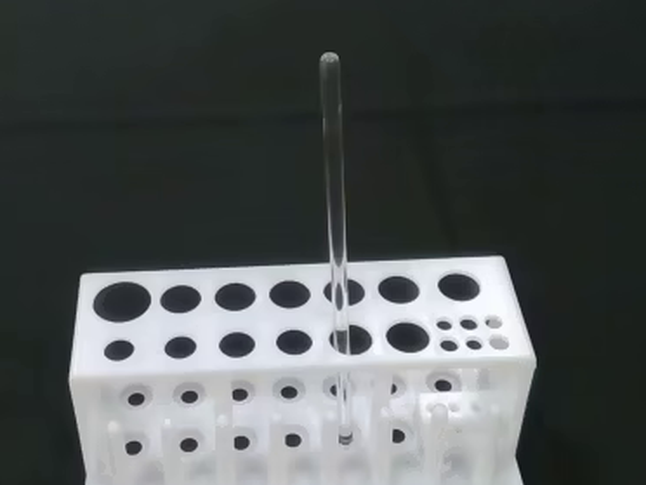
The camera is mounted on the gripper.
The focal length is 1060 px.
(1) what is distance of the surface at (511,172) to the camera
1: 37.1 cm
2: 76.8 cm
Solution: 2
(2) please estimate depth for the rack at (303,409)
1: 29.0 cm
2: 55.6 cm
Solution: 2
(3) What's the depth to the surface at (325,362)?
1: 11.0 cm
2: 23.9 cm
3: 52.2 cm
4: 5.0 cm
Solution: 3
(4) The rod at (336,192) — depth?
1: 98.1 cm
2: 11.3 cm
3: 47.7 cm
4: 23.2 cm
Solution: 3
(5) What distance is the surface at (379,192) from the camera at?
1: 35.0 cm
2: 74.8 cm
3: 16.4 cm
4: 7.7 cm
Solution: 2
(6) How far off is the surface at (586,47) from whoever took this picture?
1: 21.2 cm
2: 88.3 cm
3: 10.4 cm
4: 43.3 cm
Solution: 2
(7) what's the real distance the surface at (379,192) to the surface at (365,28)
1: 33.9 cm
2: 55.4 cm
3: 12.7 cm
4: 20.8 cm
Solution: 4
